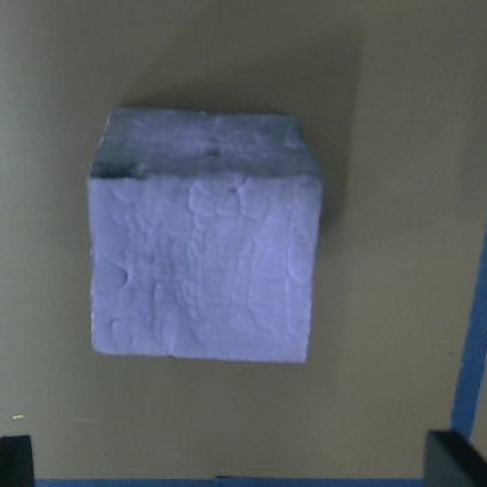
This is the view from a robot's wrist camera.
The physical width of the purple block at 205,201 comes out to 2 inches.
